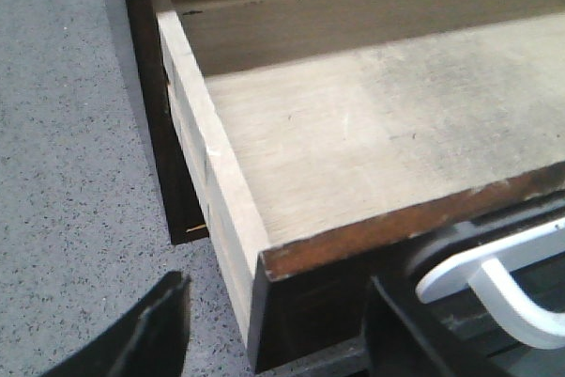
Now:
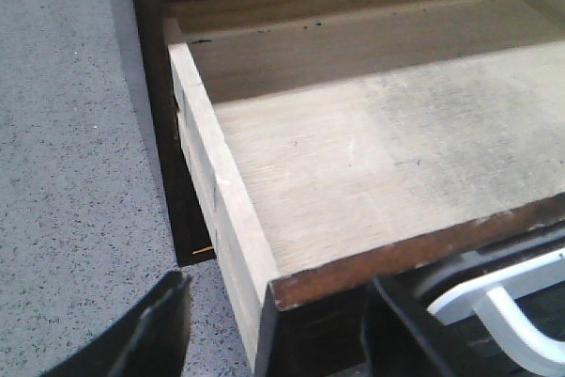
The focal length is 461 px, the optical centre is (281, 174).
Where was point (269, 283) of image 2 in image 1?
[260, 253]
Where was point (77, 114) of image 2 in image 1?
[67, 90]
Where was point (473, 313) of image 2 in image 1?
[467, 286]
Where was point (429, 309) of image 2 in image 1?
[422, 282]
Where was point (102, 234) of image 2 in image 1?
[95, 212]
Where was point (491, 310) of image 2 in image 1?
[485, 283]
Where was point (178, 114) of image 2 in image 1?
[168, 86]
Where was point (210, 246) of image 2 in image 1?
[203, 224]
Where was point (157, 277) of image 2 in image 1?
[151, 257]
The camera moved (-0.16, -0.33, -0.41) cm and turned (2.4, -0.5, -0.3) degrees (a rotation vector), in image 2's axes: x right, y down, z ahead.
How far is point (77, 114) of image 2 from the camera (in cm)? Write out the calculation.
Match in image 1: (67, 90)
Lens distortion: small
Corrected for the turn = (67, 90) rotated by (-2.4, 0.5, 0.3) degrees = (74, 109)
Shift in y = 109 - 114 = -5 px, too small to triangulate
Depth by eye ≈ 44.8 cm
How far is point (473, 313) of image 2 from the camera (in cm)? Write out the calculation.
Match in image 1: (467, 286)
Lens distortion: small
Corrected for the turn = (467, 286) rotated by (-2.4, 0.5, 0.3) degrees = (473, 308)
Shift in y = 308 - 313 = -5 px, too small to triangulate
Depth by eye ≈ 17.3 cm
